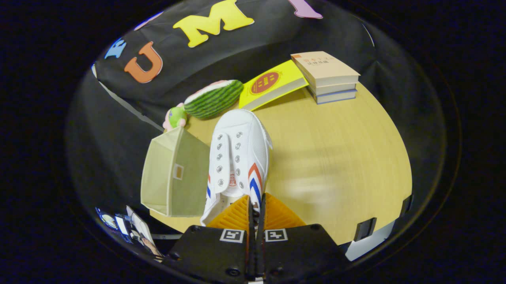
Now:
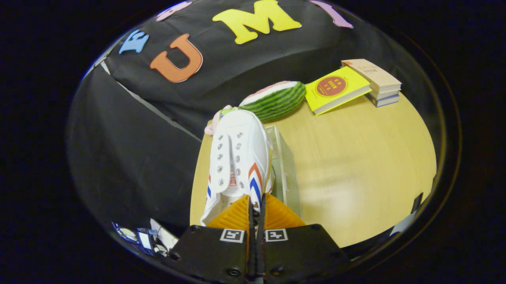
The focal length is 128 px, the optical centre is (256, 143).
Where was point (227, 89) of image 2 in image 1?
[184, 87]
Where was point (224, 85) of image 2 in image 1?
[180, 84]
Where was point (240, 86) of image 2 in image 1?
[196, 84]
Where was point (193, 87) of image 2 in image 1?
[157, 87]
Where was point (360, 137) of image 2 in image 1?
[282, 137]
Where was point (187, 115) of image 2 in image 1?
[154, 110]
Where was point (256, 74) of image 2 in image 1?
[206, 74]
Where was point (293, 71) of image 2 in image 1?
[241, 68]
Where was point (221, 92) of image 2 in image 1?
[179, 90]
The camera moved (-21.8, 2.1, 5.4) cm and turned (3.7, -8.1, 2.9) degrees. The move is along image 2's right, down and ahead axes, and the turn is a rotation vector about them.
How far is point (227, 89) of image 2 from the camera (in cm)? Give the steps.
In image 1: (184, 87)
Lens distortion: too large to triangulate
Depth by eye ≈ 65.4 cm
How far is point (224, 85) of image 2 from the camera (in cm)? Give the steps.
In image 1: (180, 84)
Lens distortion: too large to triangulate
Depth by eye ≈ 62.7 cm
